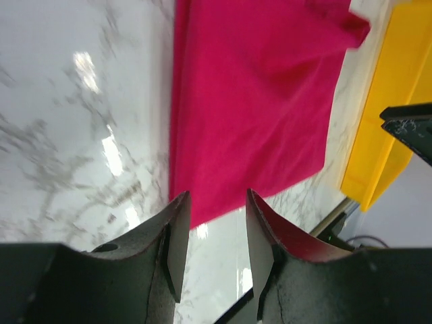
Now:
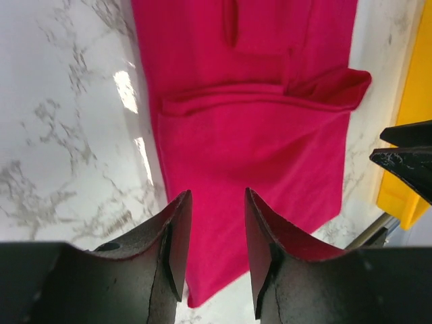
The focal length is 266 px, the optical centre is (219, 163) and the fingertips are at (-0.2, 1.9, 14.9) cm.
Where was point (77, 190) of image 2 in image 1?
[95, 155]
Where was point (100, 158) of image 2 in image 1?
[119, 125]
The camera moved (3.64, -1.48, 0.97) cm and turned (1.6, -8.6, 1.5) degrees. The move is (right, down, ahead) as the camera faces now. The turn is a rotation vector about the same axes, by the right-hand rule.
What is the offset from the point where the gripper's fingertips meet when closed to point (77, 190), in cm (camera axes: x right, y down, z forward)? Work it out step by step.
Match in image 1: (95, 155)
Lens distortion: small
Without the rotation = (95, 155) rotated by (-1.6, 8.6, -1.5) degrees = (141, 165)
Parallax in x = 141 - 77 = 64 px
Pixels from centre = 141 - 219 = -78 px
Depth = (focal length · move right - pixels from centre · move ahead) / parallax = (266 · 3.64 - (-78) · 0.97) / 64 = (968.24 - (-75.66)) / 64 = 1043.9 / 64 = 16.3 cm
Right of the camera = (x - centre x) · depth / focal length = (77 - 219) · 16.3 / 266 = -8.7 cm
Down from the camera = (y - centre y) · depth / focal length = (190 - 163) · 16.3 / 266 = 1.7 cm
Offset = (right, down, depth) - fingertips = (-8.7, 1.7, 16.3) - (-0.2, 1.9, 14.9) = (-8.5, -0.2, 1.4) cm
Between the fingers? no
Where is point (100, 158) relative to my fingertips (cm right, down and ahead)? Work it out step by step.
Match in image 1: (119, 125)
Lens distortion: small
Without the rotation = (119, 125) rotated by (-1.6, 8.6, -1.5) degrees = (162, 136)
Parallax in x = 162 - 100 = 62 px
Pixels from centre = 162 - 219 = -57 px
Depth = (focal length · move right - pixels from centre · move ahead) / parallax = (266 · 3.64 - (-57) · 0.97) / 62 = (968.24 - (-55.29)) / 62 = 1023.53 / 62 = 16.5 cm
Right of the camera = (x - centre x) · depth / focal length = (100 - 219) · 16.5 / 266 = -7.4 cm
Down from the camera = (y - centre y) · depth / focal length = (158 - 163) · 16.5 / 266 = -0.3 cm
Offset = (right, down, depth) - fingertips = (-7.4, -0.3, 16.5) - (-0.2, 1.9, 14.9) = (-7.2, -2.2, 1.6) cm
Between the fingers? no
